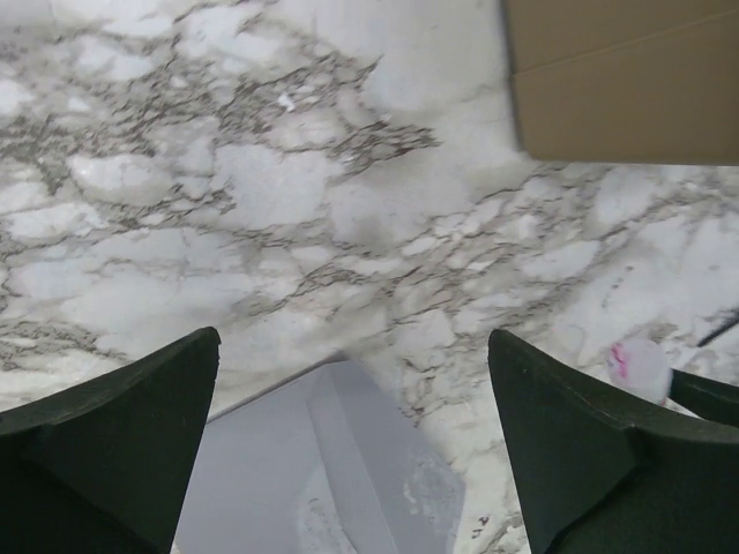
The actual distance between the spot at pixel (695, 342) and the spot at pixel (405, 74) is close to fifteen inches.
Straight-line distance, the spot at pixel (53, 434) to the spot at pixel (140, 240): six inches.
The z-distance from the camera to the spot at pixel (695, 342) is seventeen inches.
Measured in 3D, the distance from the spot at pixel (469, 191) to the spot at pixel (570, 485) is nine inches.
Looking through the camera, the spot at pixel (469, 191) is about eleven inches away.
